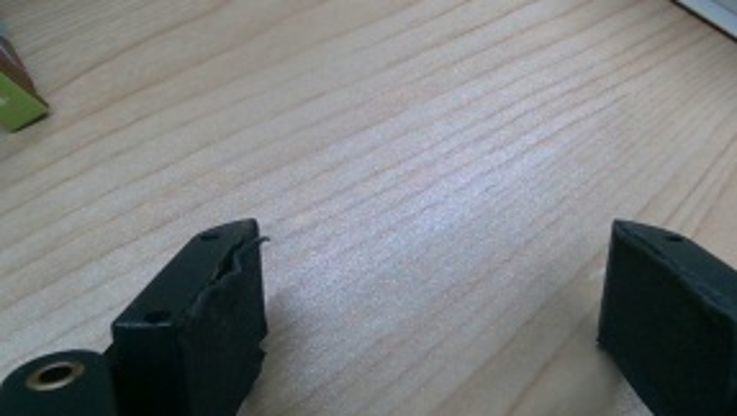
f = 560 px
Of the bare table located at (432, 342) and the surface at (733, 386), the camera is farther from the bare table located at (432, 342).
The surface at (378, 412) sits 9.7 centimeters from the camera.
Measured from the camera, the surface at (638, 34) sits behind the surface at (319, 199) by 2.5 centimeters.
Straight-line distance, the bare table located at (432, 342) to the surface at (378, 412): 1.6 centimeters.
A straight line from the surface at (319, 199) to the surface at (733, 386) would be 8.1 centimeters long.
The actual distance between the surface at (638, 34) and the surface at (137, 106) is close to 12.7 centimeters.
